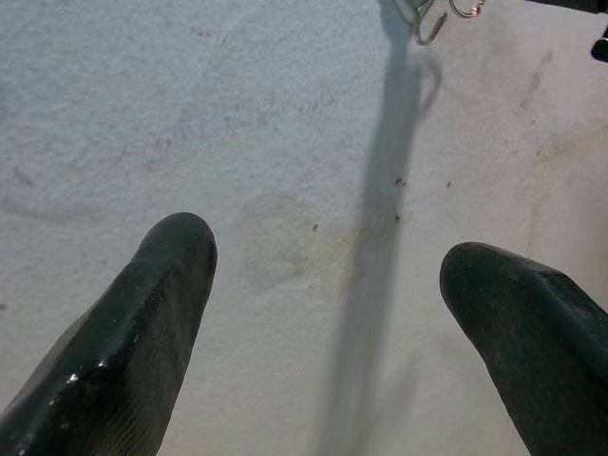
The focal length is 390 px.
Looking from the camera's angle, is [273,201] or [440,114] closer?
[273,201]

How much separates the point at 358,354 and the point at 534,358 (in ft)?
0.709

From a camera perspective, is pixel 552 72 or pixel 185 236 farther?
pixel 552 72

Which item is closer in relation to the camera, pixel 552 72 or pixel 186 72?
pixel 186 72

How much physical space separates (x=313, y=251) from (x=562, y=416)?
17.8 cm

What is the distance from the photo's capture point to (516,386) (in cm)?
7.5

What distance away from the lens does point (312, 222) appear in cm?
22.9

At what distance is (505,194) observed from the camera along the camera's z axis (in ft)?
1.013

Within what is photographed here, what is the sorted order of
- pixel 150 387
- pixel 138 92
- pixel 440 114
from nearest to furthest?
pixel 150 387 < pixel 138 92 < pixel 440 114

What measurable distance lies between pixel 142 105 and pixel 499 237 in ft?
0.944

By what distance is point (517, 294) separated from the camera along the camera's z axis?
7.6cm

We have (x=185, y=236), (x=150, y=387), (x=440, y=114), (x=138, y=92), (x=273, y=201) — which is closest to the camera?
(x=150, y=387)

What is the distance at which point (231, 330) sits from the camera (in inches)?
8.56

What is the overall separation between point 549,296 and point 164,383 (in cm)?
7.2

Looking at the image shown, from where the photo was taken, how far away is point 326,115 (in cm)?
21.2

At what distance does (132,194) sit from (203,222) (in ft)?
0.284

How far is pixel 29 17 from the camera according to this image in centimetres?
13.0

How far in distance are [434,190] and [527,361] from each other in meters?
0.214

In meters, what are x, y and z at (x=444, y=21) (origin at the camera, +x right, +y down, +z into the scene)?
(0.081, -0.123, 0.230)

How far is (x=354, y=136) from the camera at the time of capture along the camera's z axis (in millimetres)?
226

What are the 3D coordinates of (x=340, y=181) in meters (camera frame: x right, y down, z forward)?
(0.019, -0.027, 0.231)

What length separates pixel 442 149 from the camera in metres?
0.265

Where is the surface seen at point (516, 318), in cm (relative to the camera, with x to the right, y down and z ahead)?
(4.1, 1.8, 7.6)
